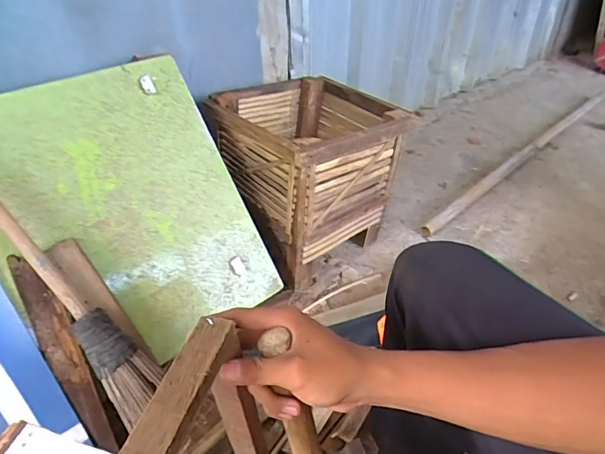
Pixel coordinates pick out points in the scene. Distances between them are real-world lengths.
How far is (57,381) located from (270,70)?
34.16 inches

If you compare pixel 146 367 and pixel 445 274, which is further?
pixel 146 367

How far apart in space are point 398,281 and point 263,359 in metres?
0.19

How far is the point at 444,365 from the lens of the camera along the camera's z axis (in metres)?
0.37

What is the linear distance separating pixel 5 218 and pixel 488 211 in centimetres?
128.8

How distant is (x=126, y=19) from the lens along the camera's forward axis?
93.0cm

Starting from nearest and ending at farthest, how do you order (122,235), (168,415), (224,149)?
(168,415) → (122,235) → (224,149)

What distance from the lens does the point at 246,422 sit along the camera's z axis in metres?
0.41

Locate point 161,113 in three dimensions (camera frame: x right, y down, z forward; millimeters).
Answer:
(-282, -228, 890)

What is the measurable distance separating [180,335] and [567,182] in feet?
4.57

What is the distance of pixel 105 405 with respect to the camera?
0.77 metres

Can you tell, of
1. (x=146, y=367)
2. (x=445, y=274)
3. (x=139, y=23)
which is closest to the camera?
(x=445, y=274)

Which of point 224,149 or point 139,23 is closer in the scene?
point 139,23

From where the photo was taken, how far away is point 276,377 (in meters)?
0.35

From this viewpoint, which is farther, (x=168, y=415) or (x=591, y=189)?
(x=591, y=189)

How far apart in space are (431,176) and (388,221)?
1.081 feet

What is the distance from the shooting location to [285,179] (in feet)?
3.10

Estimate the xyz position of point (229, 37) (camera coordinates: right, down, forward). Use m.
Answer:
(-0.176, -0.454, 1.064)

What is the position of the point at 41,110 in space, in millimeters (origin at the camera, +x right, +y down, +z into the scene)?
(-466, -208, 794)

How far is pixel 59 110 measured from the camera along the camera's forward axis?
0.81m

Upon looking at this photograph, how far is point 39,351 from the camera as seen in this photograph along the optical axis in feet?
2.46

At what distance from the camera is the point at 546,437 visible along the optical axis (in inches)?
13.81

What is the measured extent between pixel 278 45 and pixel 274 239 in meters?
0.50
